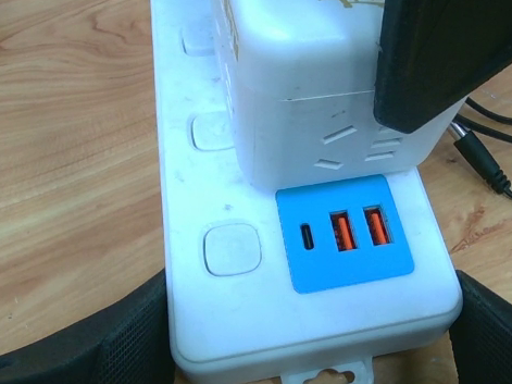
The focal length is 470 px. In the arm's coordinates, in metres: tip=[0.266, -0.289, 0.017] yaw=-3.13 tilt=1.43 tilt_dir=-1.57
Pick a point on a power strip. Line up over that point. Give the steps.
Power strip: pixel (313, 320)
Where the gripper would land: (323, 279)
Error right in the picture ~ -0.003 m
Error up in the picture ~ -0.022 m
Picture right, in the arm's axes = (cos(yaw), sin(yaw)) = (cos(-3.13), sin(-3.13)) = (-1.000, -0.012)
Picture up, in the arm's axes = (-sin(yaw), cos(yaw)) = (0.012, -1.000)
Move = error right * picture right + error up * picture up = -0.003 * (-1.000, -0.012) + (-0.022) * (0.012, -1.000) = (0.003, 0.022) m
New position = tip + move = (0.266, -0.289) + (0.003, 0.022) = (0.269, -0.267) m
Distance to move = sqrt(0.003**2 + 0.022**2) = 0.022 m
Lined up to begin with (within 0.02 m)? 0.022 >= 0.02, so no
